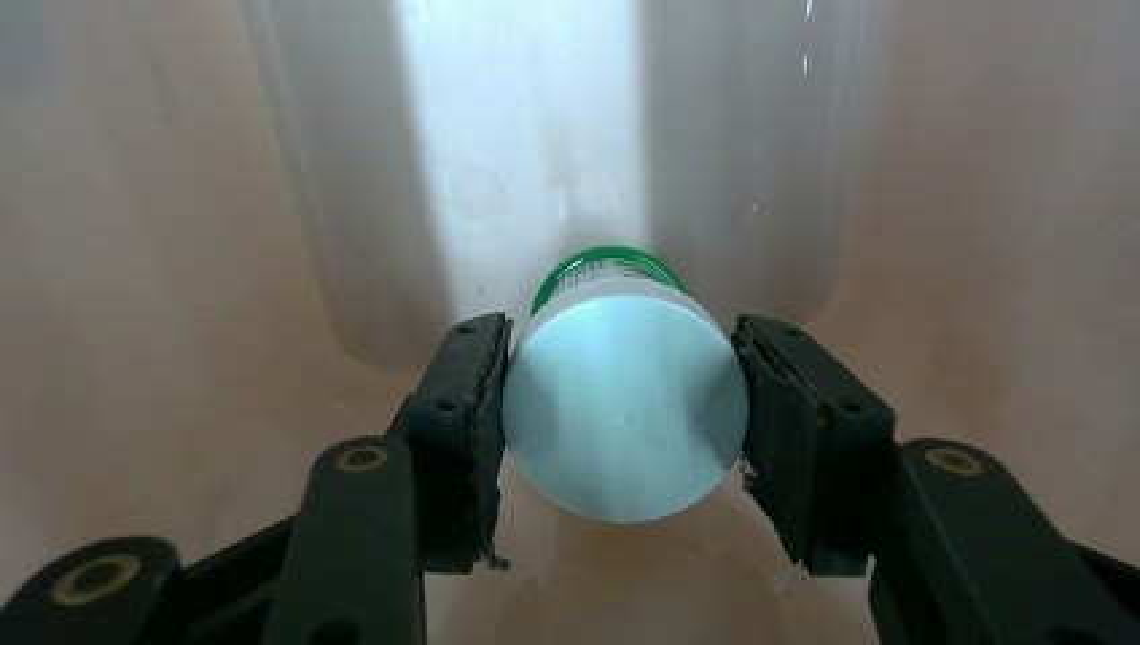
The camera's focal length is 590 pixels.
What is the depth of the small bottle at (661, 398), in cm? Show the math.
Actual span ≈ 3.3 cm
Opposite edges: (515, 359), (746, 422)
Apparent span = √((746 - 515)² + (422 - 359)²) = 239 px
Distance from the camera = focal length · actual span / apparent span = 590 · 3.3 / 239 = 8.1 cm
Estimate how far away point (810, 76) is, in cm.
14.1
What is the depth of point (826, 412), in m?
0.069
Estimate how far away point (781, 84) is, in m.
0.142
